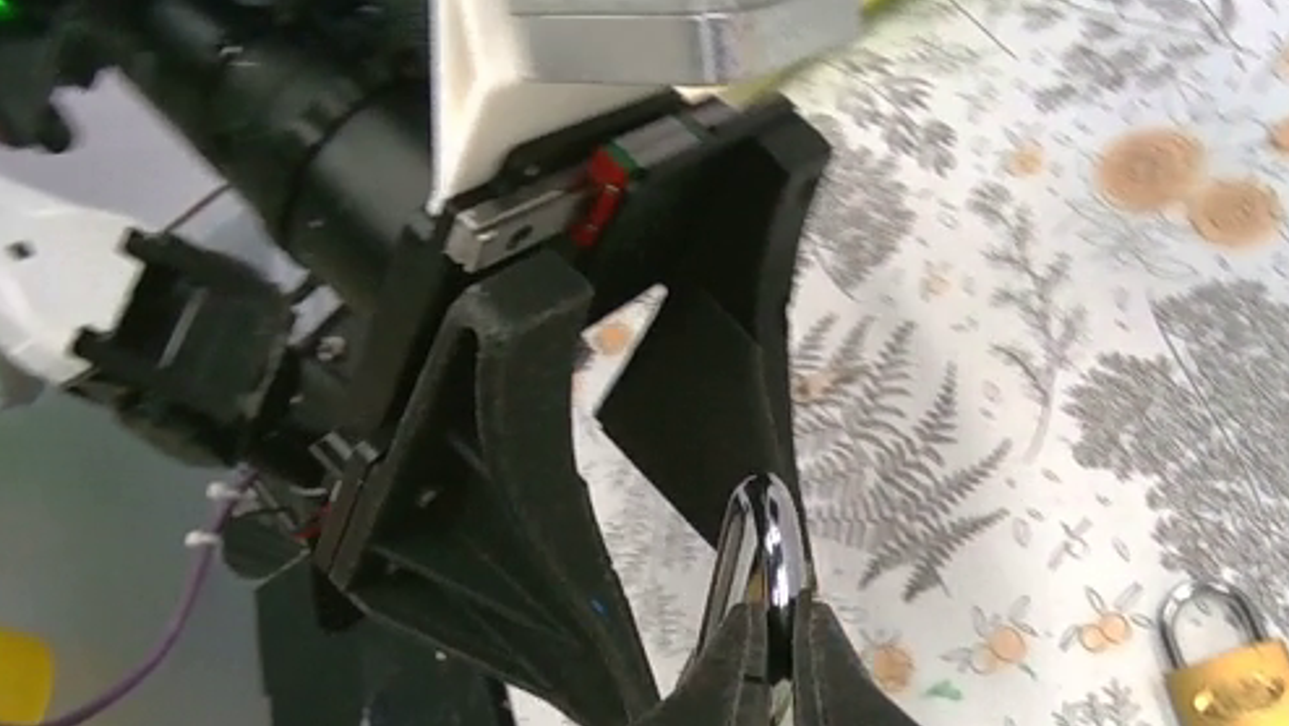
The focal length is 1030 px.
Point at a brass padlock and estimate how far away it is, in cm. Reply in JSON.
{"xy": [1240, 701], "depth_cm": 30.3}
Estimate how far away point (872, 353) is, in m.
0.425
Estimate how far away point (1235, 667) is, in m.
0.308
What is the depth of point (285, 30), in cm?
19.7
